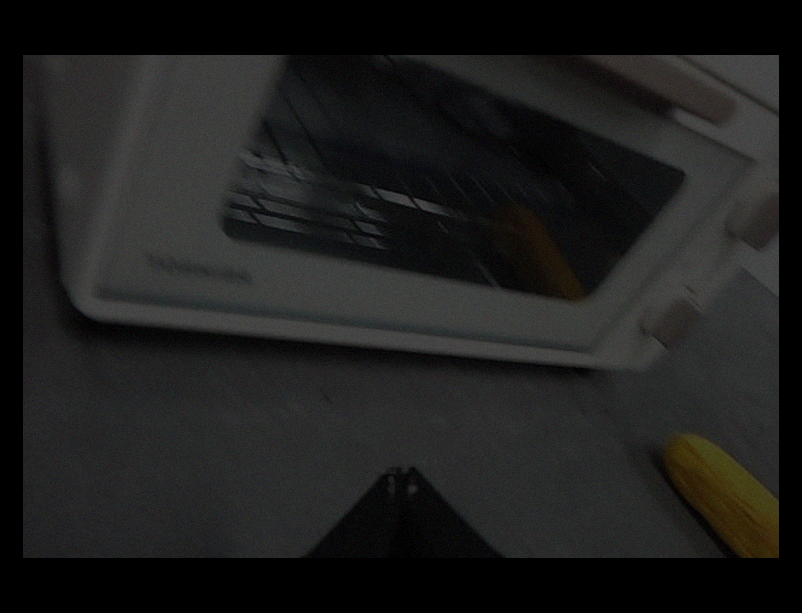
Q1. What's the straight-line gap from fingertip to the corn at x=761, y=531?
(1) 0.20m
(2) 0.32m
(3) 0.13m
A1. 2

